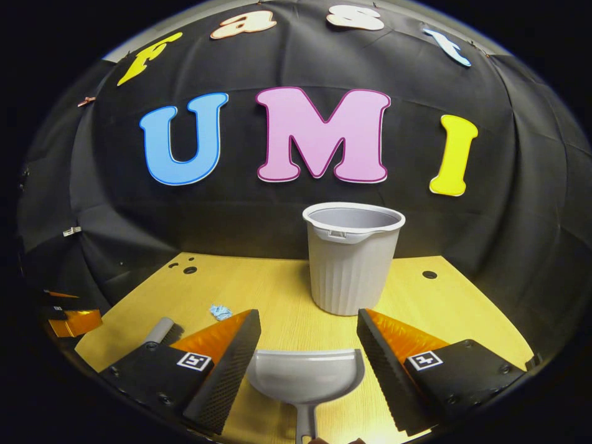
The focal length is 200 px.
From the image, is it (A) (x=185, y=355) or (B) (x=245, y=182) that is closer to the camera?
(A) (x=185, y=355)

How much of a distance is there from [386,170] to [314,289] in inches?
15.59

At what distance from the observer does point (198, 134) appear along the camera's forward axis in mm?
473

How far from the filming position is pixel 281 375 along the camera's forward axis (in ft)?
0.785

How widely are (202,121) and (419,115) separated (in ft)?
2.001

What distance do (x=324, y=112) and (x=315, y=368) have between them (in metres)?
0.629

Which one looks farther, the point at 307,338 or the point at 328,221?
the point at 328,221

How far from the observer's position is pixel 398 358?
0.219ft

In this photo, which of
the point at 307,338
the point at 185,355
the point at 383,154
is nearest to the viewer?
the point at 185,355

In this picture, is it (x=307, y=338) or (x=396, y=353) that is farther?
(x=307, y=338)

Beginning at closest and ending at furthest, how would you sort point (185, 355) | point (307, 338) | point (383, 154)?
point (185, 355), point (307, 338), point (383, 154)

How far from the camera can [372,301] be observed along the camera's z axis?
384 millimetres

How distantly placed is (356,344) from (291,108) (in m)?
0.626

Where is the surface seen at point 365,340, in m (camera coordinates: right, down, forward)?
(0.047, 0.093, 0.108)

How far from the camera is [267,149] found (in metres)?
0.491

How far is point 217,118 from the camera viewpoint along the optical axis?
452 mm

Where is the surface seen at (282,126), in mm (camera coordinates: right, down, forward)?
(-36, -278, 457)

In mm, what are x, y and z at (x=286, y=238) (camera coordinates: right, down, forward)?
(-31, 59, 615)

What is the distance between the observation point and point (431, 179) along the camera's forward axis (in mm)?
472

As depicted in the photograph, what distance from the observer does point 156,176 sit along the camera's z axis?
0.527 meters

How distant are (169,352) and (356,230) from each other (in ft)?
0.992

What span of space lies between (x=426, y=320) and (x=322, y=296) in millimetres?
255

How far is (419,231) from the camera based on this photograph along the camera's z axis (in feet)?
1.810
